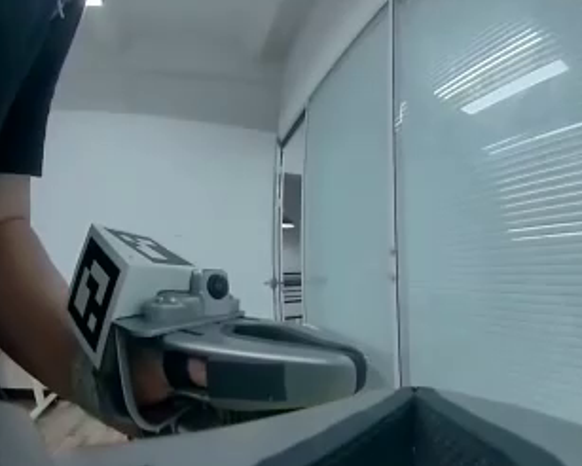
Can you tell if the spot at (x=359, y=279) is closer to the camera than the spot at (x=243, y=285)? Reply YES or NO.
YES
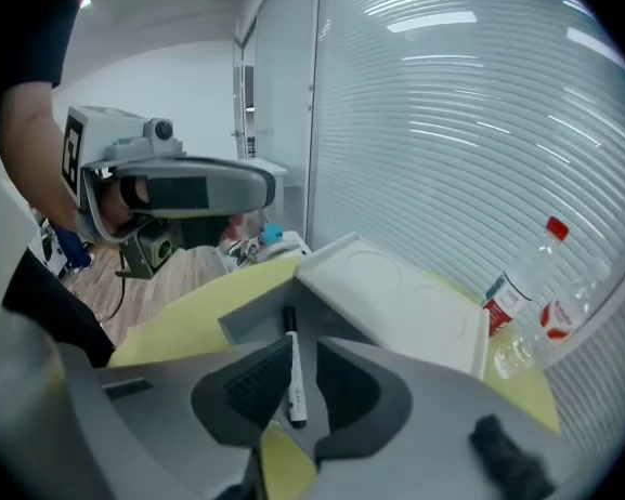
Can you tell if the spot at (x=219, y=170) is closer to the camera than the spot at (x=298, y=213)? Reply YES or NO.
YES
